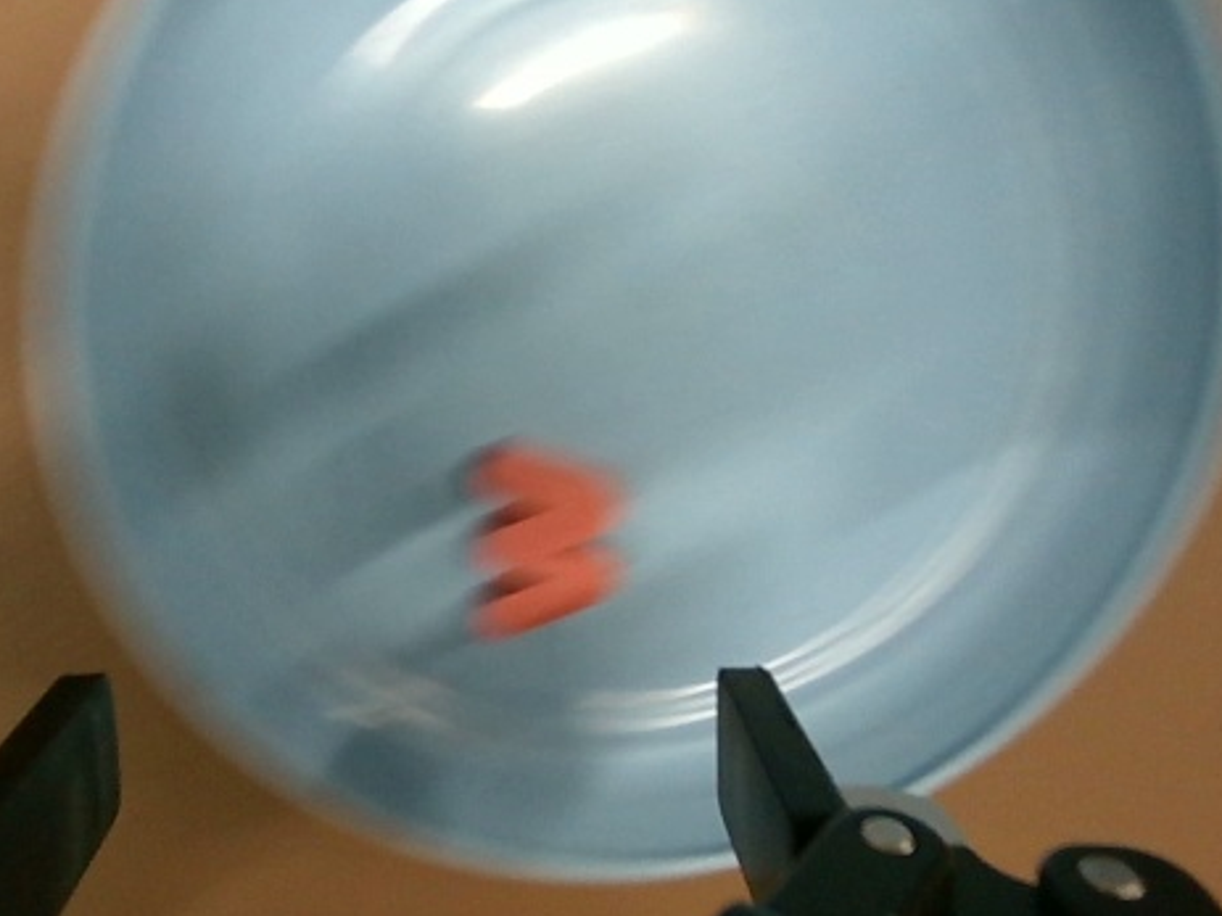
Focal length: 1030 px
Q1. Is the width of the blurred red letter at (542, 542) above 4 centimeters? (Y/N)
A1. N

